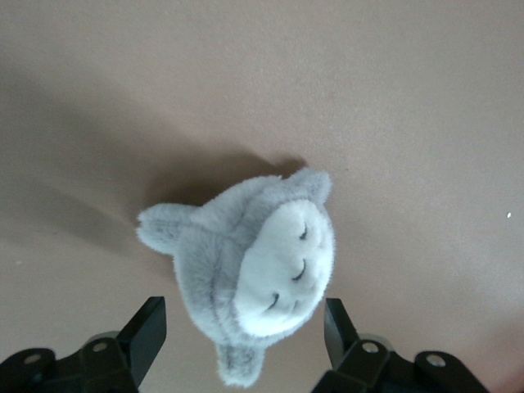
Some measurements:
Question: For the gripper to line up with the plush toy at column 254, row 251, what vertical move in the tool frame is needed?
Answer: up by 0.038 m

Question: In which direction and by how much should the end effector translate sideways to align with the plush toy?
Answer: right by 0.005 m

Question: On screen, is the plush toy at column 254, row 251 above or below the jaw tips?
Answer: above

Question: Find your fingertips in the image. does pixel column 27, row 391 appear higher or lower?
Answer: lower

